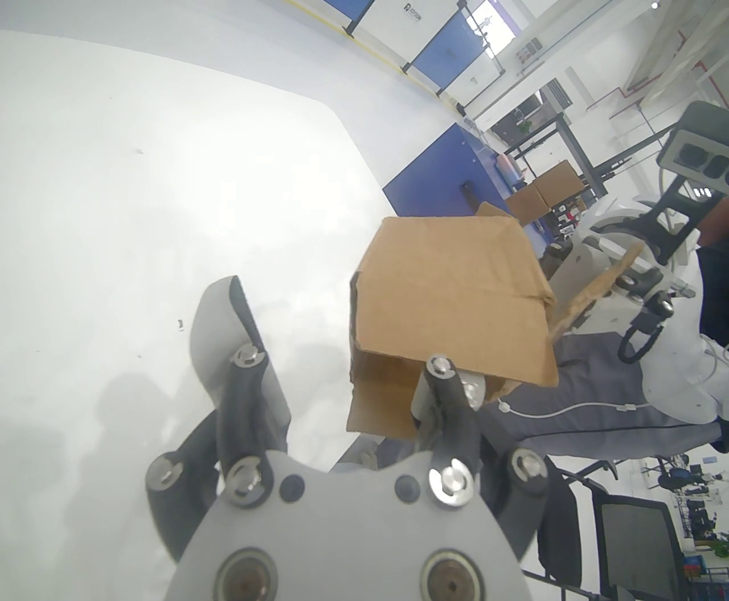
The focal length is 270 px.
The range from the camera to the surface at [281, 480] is 61 millimetres.
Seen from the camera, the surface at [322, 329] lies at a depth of 368 millimetres.
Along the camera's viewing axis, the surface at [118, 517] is 177 millimetres out.
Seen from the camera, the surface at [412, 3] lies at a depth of 2993 millimetres.
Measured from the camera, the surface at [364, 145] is 2266 millimetres away.
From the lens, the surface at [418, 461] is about 66 millimetres away.
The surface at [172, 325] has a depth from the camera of 251 millimetres.
